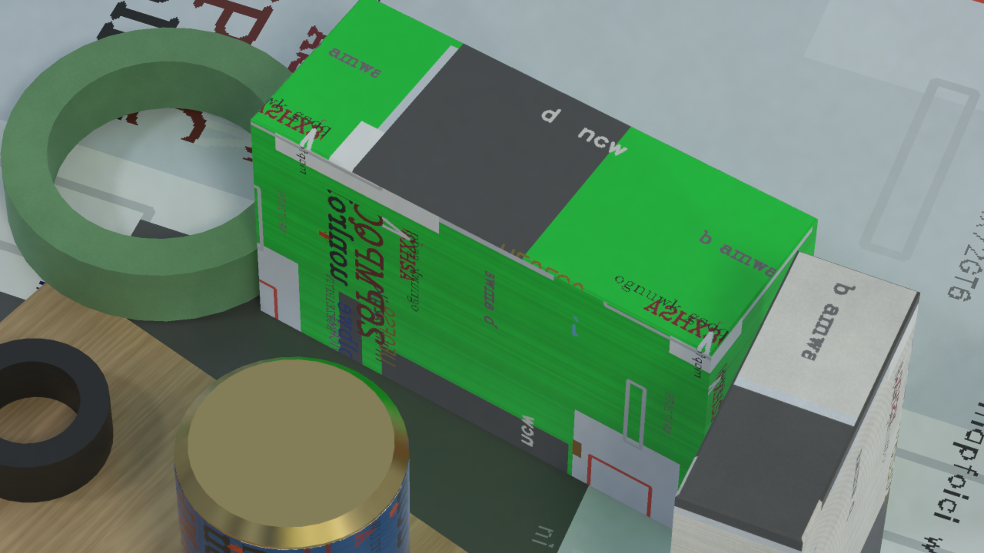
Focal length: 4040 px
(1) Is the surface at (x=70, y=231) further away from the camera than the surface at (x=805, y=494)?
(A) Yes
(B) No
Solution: (A)
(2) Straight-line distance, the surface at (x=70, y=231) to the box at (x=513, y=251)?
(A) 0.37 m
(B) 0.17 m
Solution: (B)
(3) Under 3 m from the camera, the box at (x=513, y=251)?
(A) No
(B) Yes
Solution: (B)
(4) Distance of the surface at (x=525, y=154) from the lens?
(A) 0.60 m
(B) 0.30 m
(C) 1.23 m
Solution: (C)
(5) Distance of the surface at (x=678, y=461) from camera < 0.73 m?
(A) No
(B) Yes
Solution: (A)
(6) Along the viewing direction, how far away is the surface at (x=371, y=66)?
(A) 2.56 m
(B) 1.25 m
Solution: (B)
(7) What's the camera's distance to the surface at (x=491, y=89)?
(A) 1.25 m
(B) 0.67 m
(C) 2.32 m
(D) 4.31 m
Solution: (A)
